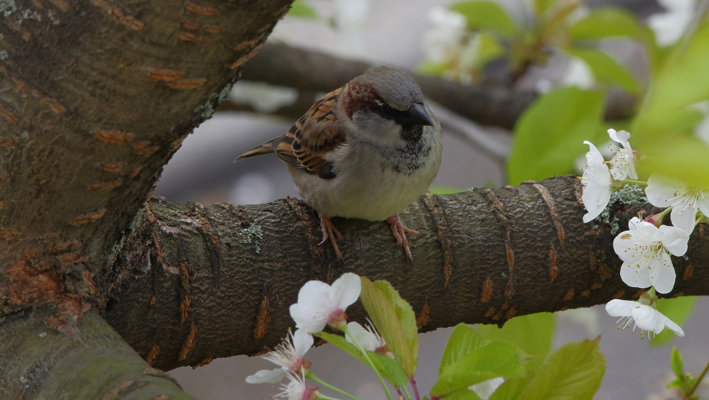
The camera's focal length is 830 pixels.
How broad is the serrated green leaf at (555, 134)? Answer in a sentence.
Answer: A grasp on the serrated green leaf at (555, 134) requires a jaw opening of about 0.036 m.
How broad is the house sparrow? Answer in a sentence.
Answer: A grasp on the house sparrow requires a jaw opening of about 0.075 m.
How far back from the lens is the house sparrow? Answer in a sentence.
Answer: The z-distance from the camera to the house sparrow is 0.405 m.
How far from the house sparrow at (363, 152) is the serrated green leaf at (555, 134)? Answer in a sentence.
Answer: The distance separating the serrated green leaf at (555, 134) and the house sparrow at (363, 152) is roughly 0.101 m.
